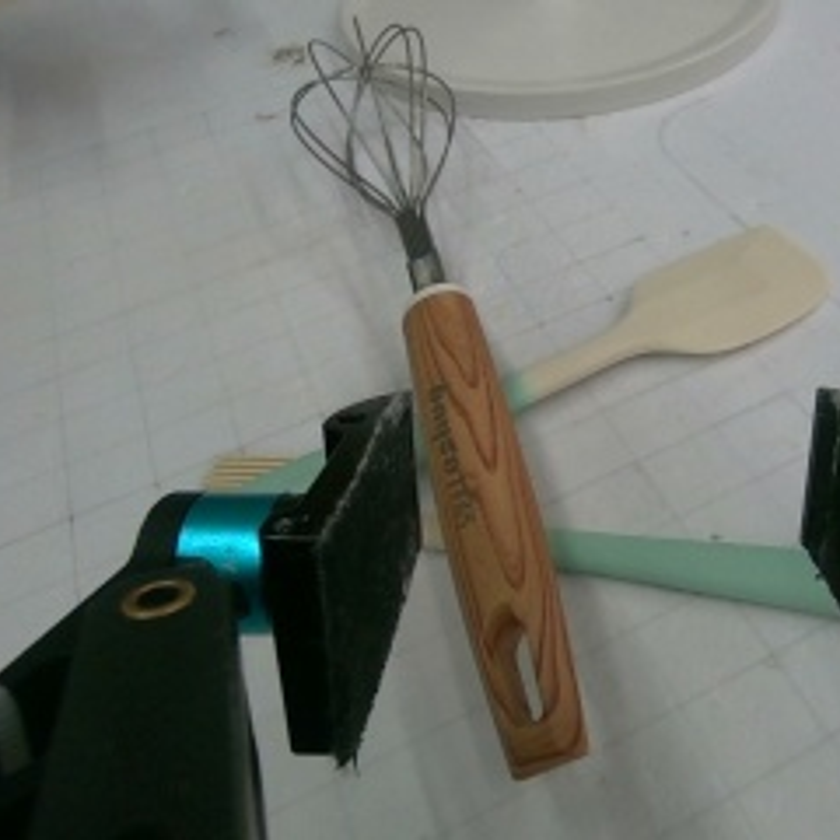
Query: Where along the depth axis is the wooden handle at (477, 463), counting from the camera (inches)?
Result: 6.5 inches, roughly.
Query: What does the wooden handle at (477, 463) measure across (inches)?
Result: Around 0.8 inches across.
